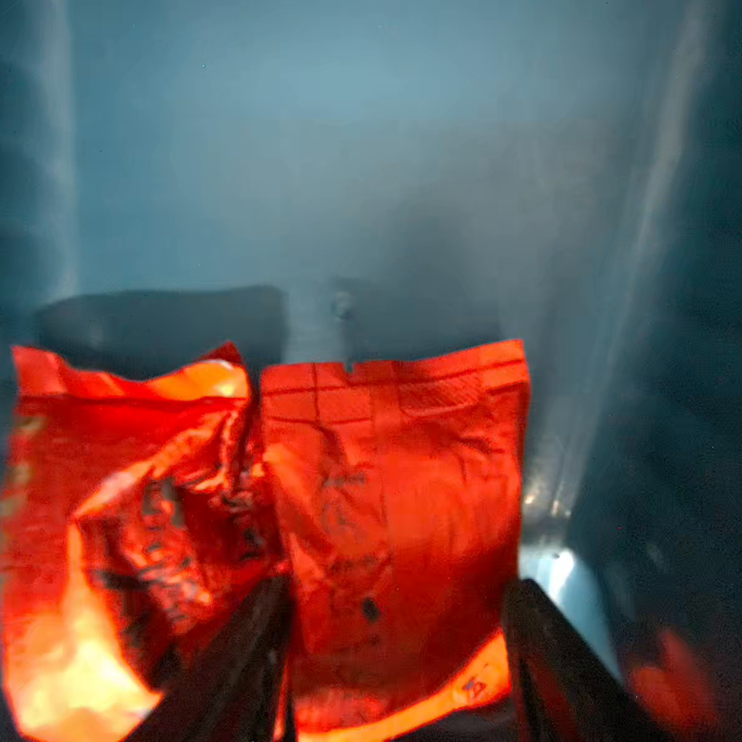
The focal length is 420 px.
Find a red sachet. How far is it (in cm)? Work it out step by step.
Pixel: (391, 441)
Edge pixels: (289, 558), (519, 533)
Size in the image = √((519 − 289)² + (558 − 533)²) = 231 px
Real size ≈ 4.8 cm
Distance = focal length × real size / size in the image = 420 × 4.8 / 231 = 8.7 cm
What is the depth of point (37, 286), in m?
0.097
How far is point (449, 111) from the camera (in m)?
0.089
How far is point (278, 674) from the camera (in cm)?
8.3
